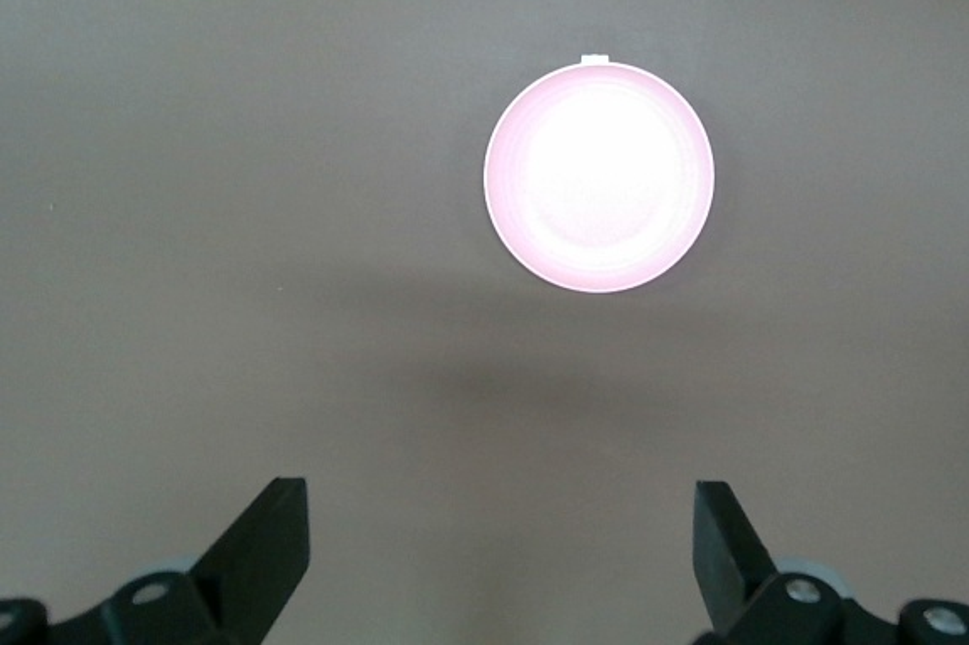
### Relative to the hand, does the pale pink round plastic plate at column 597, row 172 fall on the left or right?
right

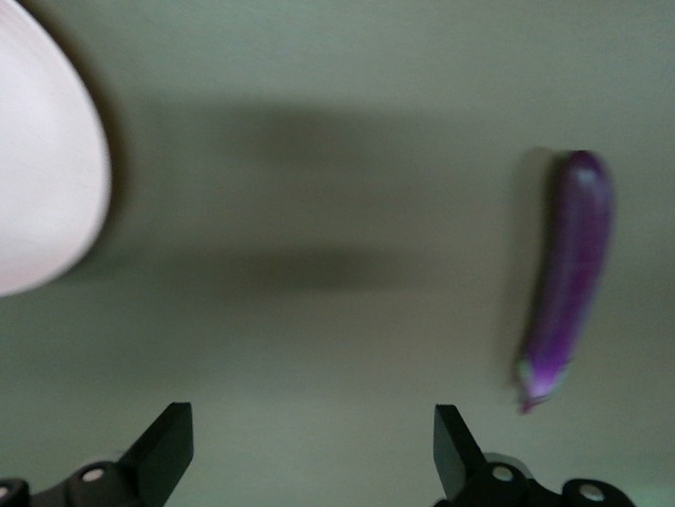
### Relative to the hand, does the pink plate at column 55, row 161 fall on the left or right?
left

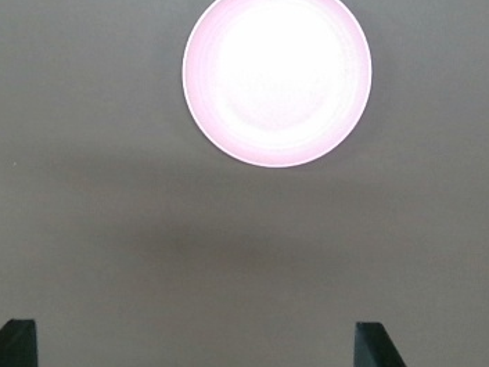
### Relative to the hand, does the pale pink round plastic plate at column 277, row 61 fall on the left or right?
right

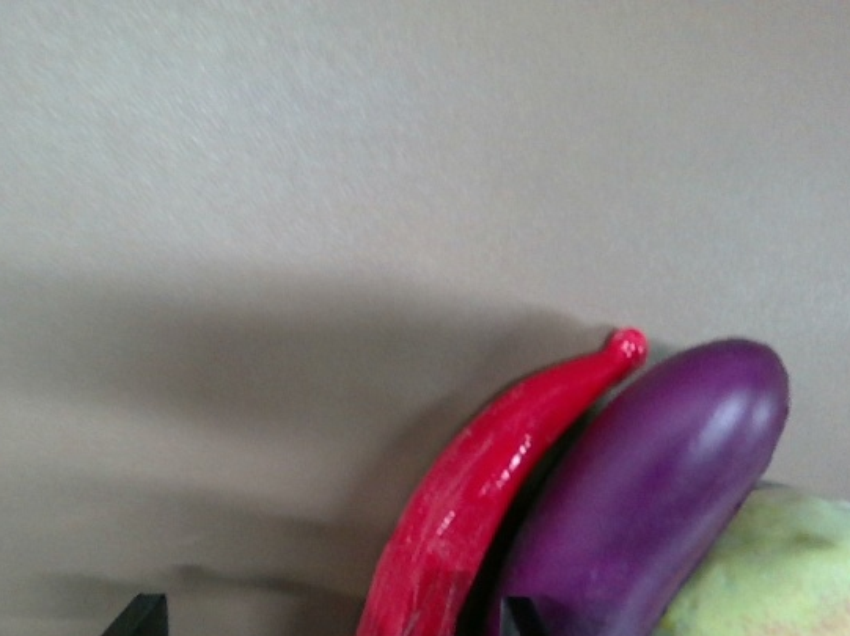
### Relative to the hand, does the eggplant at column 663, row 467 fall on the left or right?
right

